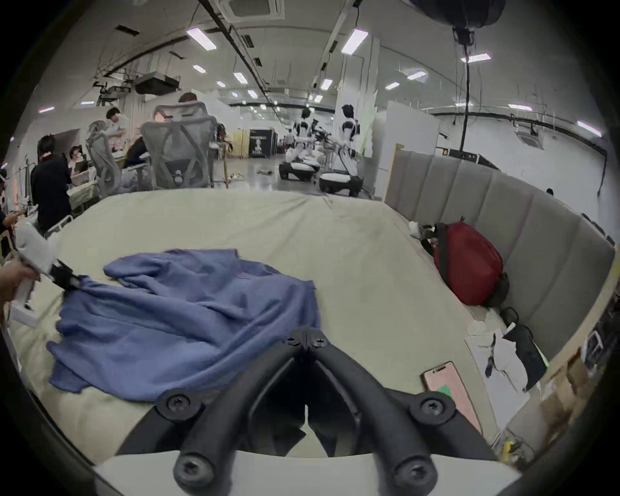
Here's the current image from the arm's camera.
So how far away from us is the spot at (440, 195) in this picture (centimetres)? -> 57.8 centimetres
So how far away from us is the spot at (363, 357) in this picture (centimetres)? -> 23.6 centimetres
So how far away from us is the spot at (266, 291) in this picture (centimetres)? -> 27.9 centimetres
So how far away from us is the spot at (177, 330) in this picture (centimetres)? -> 20.4 centimetres
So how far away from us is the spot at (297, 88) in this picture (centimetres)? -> 539.1 centimetres
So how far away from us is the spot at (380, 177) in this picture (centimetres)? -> 276.8 centimetres
